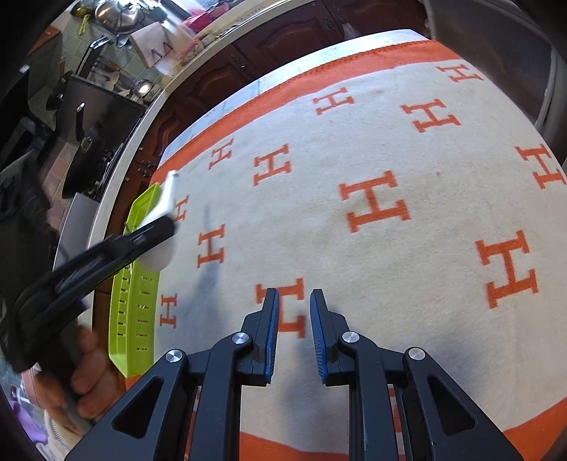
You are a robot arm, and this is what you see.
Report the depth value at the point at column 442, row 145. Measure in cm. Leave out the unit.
13.6
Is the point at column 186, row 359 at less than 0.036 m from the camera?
No
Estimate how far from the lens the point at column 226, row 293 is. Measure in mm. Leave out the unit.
199
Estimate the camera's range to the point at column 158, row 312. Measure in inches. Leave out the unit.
10.1
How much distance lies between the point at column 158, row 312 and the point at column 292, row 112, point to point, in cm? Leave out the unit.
32.9
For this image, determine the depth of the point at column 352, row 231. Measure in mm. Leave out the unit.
156
